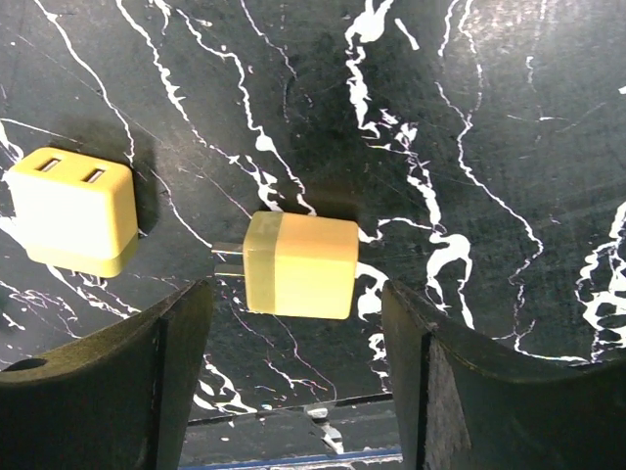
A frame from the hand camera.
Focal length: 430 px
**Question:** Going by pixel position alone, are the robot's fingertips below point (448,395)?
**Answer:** no

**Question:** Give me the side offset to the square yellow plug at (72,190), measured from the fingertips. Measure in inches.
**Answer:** 3.3 inches left

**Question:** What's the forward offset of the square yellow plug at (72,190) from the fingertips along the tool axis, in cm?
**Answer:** ~3.4 centimetres

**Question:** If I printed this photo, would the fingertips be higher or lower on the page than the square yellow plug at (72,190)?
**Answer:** lower

